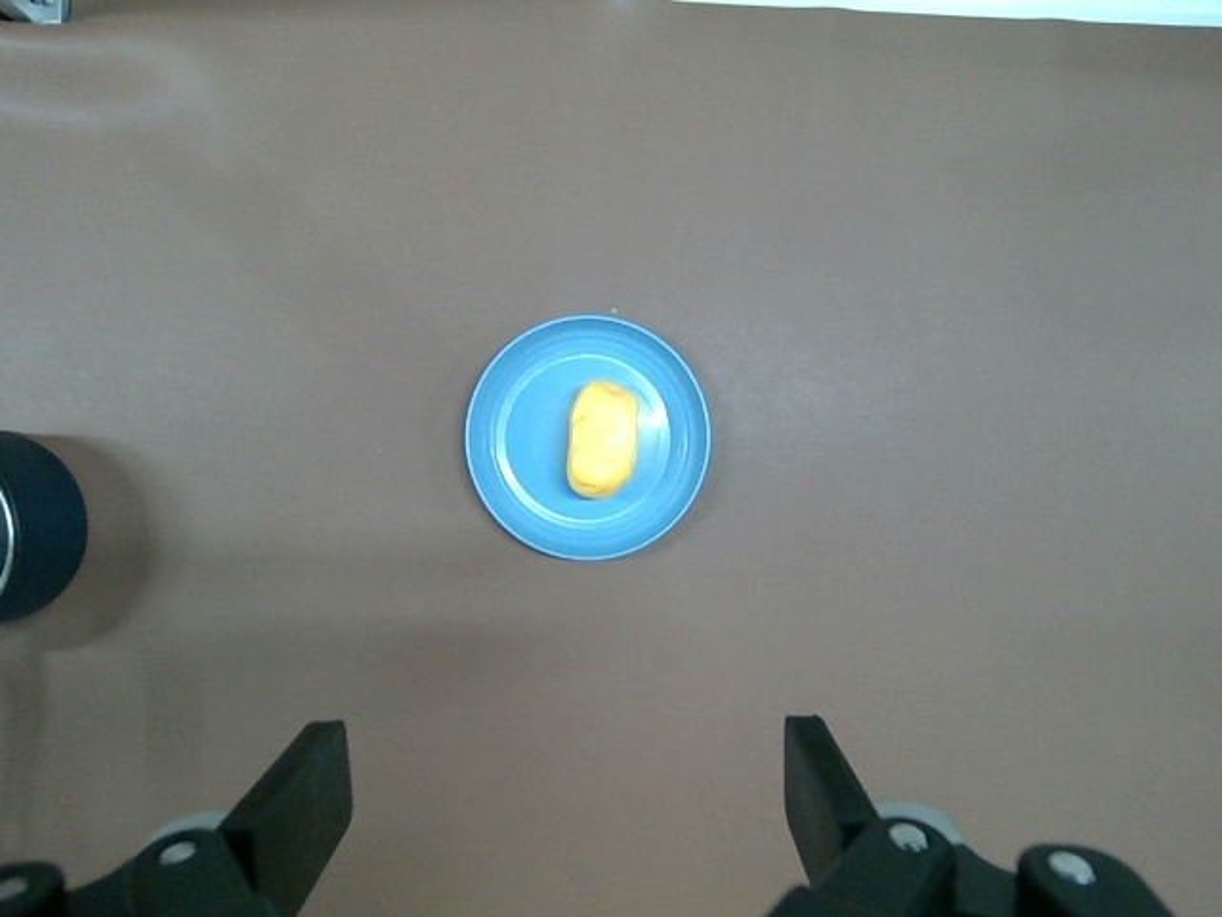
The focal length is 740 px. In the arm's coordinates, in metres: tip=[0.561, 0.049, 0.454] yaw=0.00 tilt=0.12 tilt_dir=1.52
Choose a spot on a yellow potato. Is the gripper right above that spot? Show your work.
Yellow potato: at (600, 421)
Going straight down, the gripper lands at: (594, 535)
Offset right in the image ≈ 0.006 m
Offset up in the image ≈ 0.091 m
Image right, in the arm's axes = (cos(yaw), sin(yaw)) = (cos(0.00), sin(0.00)) = (1.000, 0.000)
Image up, in the arm's axes = (-sin(yaw), cos(yaw)) = (0.000, 1.000)
Move = offset right · image right + offset up · image up = 0.006 · (1.000, 0.000) + 0.091 · (0.000, 1.000) = (0.006, 0.091) m
New position = tip + move = (0.561, 0.049) + (0.006, 0.091) = (0.567, 0.140) m
Length of the move = √(0.006² + 0.091²) = 0.091 m
Lined up (within 0.02 m)? 0.091 ≥ 0.02, so no
